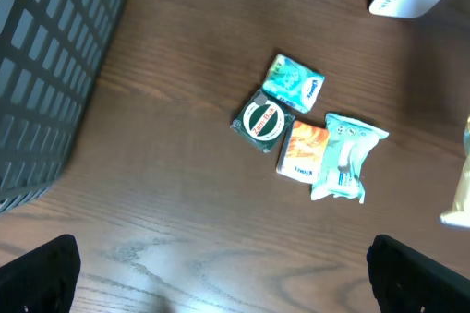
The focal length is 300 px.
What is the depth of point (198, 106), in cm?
42.3
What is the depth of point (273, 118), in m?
0.403
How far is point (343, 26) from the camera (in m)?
0.449
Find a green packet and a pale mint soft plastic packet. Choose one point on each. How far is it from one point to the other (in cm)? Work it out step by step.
Green packet: pixel (262, 122), depth ~ 40.2 cm
Pale mint soft plastic packet: pixel (355, 137), depth ~ 40.0 cm
Difference in the image plane ~ 12.5 cm
Depth difference = 40.2 - 40.0 = 0.2 cm
Straight-line distance = sqrt(difference in the image plane**2 + depth difference**2) = sqrt(12.5**2 + 0.2**2) = 12.5 cm
